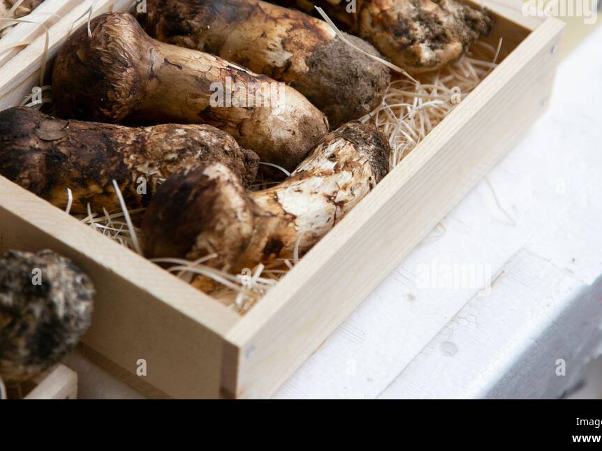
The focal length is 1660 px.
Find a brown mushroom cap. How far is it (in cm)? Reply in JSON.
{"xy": [100, 69], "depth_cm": 68.0}
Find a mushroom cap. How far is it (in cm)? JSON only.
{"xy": [199, 217], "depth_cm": 62.9}
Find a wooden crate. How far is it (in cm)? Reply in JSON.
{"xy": [322, 277], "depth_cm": 64.4}
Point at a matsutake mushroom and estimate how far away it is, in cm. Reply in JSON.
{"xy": [98, 156], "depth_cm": 66.8}
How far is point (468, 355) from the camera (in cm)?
69.3
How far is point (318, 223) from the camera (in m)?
0.671
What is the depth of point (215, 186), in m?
0.631
